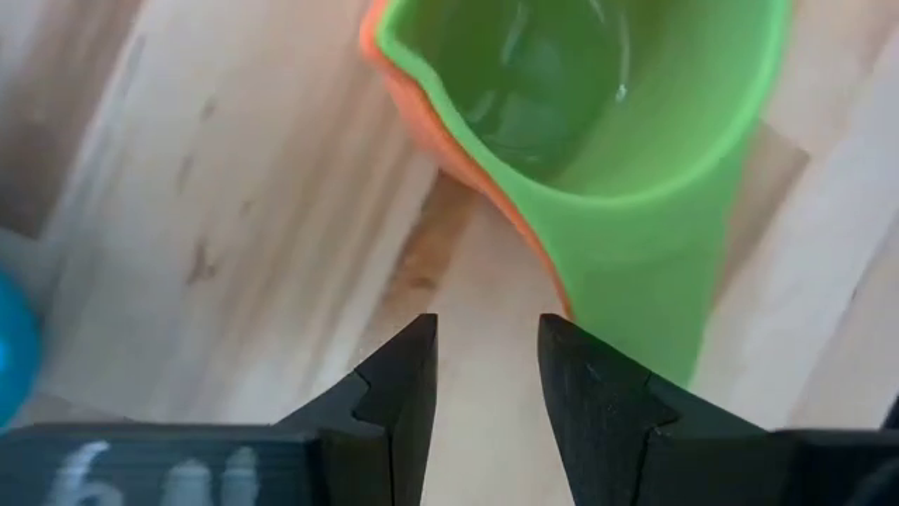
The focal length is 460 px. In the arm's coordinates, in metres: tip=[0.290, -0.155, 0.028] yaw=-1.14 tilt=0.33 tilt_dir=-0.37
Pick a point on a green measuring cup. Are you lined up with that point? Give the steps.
Green measuring cup: at (597, 96)
Where the gripper would land: (455, 302)
Offset right in the image: about 0.045 m
Offset up in the image: about 0.065 m
Image right, in the arm's axes = (cos(yaw), sin(yaw)) = (cos(-1.14), sin(-1.14)) = (0.418, -0.909)
Image up, in the arm's axes = (-sin(yaw), cos(yaw)) = (0.909, 0.418)
Move = offset right * image right + offset up * image up = 0.045 * (0.418, -0.909) + 0.065 * (0.909, 0.418) = (0.078, -0.014) m
Goal = tip + move = (0.290, -0.155) + (0.078, -0.014) = (0.368, -0.169) m
Length of the move = sqrt(0.078^2 + (-0.014)^2) = 0.079 m
Lined up (within 0.02 m)? 0.079 >= 0.02, so no
